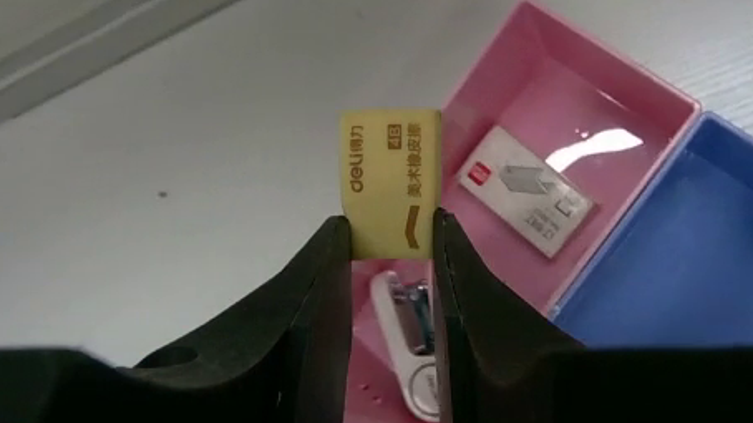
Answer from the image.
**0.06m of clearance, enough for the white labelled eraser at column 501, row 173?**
Yes

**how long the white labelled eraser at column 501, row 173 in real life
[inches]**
2in

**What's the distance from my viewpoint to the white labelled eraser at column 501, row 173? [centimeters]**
28cm

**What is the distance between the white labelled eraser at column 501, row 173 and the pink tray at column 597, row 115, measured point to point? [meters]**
0.05m

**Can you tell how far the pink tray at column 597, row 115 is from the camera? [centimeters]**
28cm

